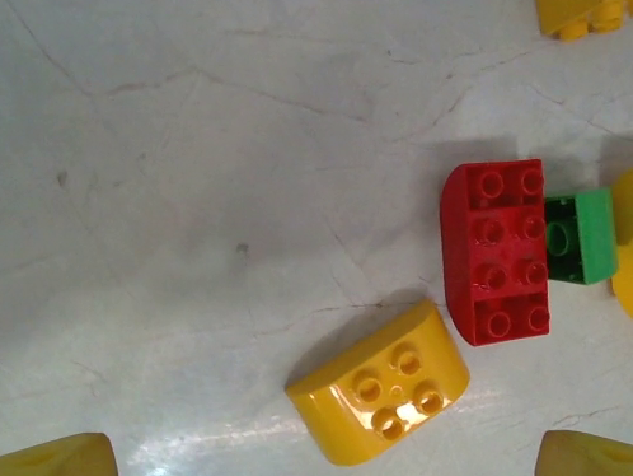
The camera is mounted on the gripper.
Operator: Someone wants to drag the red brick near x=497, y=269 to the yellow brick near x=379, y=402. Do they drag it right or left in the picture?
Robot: Left.
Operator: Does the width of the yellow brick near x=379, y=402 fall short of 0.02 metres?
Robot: Nope.
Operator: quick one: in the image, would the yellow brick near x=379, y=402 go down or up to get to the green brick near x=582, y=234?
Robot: Up.
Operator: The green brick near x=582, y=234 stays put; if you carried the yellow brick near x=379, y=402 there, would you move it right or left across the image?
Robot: Right.
